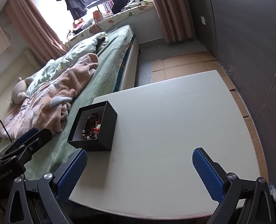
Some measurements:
Q: Quick one: depth of the surface at (96, 117)?
1: 189 mm
2: 333 mm
A: 2
Q: Along the viewing direction, how far away is the surface at (95, 60)?
1: 1001 mm
2: 693 mm
3: 1445 mm
A: 2
Q: Now find how far the surface at (42, 154) is from the surface at (95, 60).
1: 363 mm
2: 967 mm
3: 592 mm
A: 3
Q: Depth order question: does the surface at (42, 154) come after the surface at (137, 138) going away from the camera?
1: Yes
2: No
A: 1
Q: Tell me if the surface at (189, 180) is farther away than the surface at (180, 86).
1: Yes
2: No
A: 2
Q: In this picture, how far from the camera is the surface at (60, 136)?
1: 104 mm
2: 202 mm
3: 396 mm
A: 3
Q: Taking depth into account, what's the distance between the surface at (96, 117) and the surface at (60, 136)?
1: 386 mm
2: 753 mm
3: 198 mm
4: 1469 mm
A: 3
